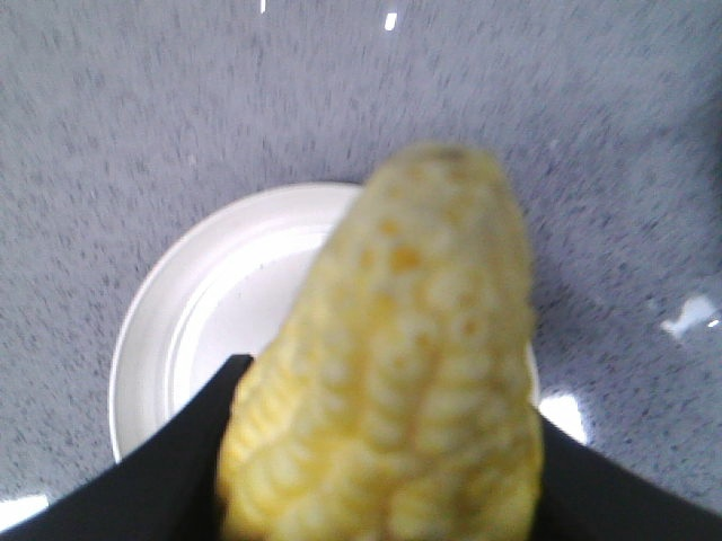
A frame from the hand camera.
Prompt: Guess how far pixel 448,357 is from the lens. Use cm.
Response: 7

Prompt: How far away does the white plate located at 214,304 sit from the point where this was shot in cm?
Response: 29

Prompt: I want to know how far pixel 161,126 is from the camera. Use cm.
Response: 32

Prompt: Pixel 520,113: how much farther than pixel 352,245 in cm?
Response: 22

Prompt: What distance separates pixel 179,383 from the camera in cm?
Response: 28

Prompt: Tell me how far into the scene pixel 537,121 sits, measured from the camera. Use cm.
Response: 29

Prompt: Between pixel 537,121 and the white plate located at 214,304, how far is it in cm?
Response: 19

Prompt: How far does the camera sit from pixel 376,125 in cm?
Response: 30

